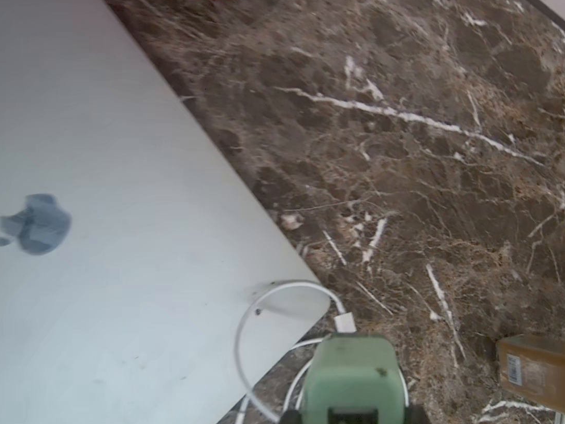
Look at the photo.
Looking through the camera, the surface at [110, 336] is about 228 millimetres away.
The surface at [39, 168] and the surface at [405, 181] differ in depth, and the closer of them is the surface at [39, 168].
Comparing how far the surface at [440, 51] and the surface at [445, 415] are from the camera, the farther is the surface at [440, 51].
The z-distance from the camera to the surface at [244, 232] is 249 millimetres.
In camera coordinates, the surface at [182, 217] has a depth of 244 millimetres.
